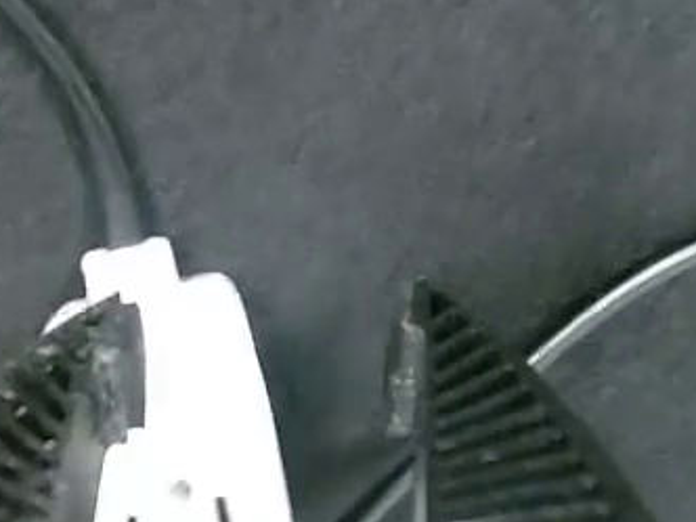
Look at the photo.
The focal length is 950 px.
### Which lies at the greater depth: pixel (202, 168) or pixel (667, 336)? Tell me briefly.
Pixel (667, 336).

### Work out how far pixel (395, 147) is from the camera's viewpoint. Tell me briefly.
Approximately 0.131 m.

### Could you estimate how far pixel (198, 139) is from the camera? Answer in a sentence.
I'd say 0.124 m.

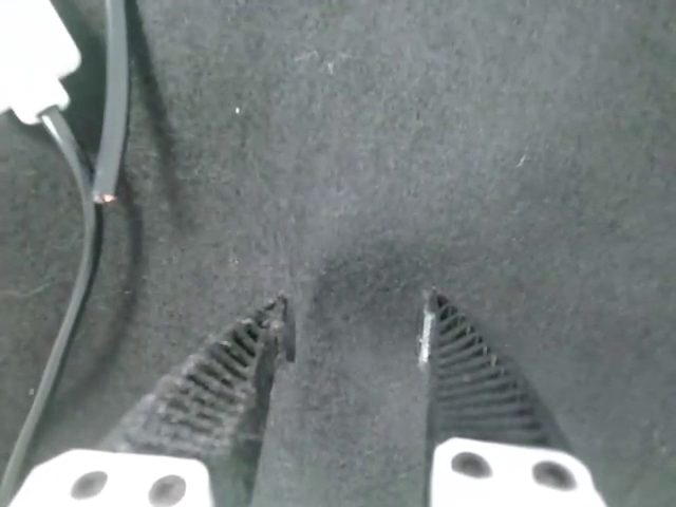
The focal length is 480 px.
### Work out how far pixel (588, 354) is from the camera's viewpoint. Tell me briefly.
Approximately 0.135 m.

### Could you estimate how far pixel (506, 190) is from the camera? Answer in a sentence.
I'd say 0.127 m.

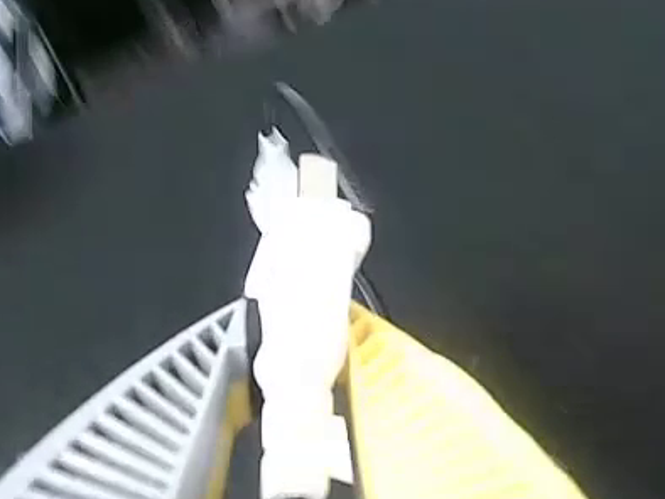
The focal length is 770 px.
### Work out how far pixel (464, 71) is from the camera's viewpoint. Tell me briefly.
Approximately 0.434 m.

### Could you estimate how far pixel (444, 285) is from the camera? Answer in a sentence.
I'd say 0.342 m.

